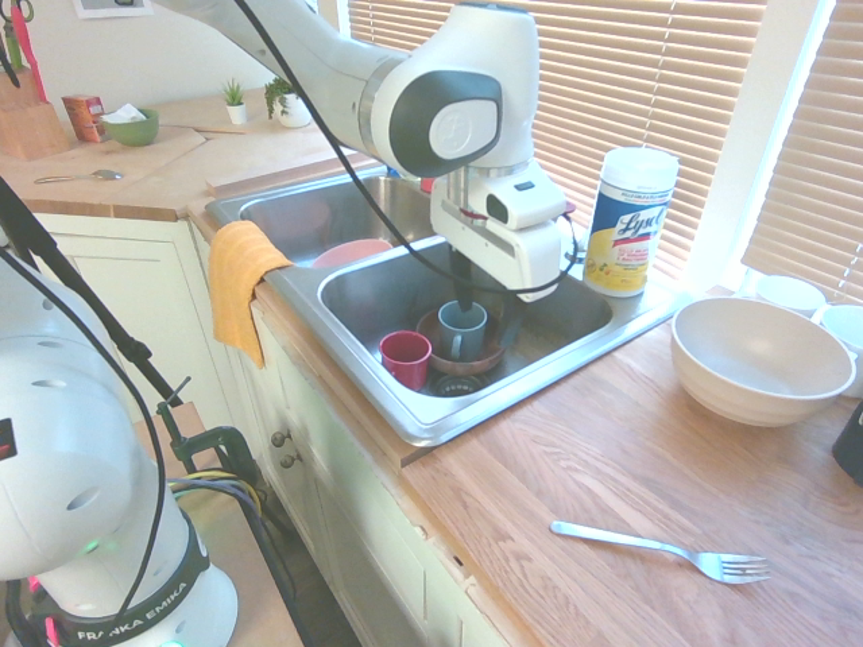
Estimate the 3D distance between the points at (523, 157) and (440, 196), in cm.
14.1
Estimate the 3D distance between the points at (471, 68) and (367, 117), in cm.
9.3
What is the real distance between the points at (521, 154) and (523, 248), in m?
0.09
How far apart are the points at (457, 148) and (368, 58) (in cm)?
11.5
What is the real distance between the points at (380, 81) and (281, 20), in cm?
8.9
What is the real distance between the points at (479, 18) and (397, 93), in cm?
9.6
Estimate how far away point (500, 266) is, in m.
0.56
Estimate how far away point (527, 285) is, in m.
0.52
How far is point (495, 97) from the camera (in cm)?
43.1
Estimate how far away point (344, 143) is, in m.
0.50
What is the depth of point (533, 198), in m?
0.49
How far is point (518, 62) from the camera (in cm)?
44.9
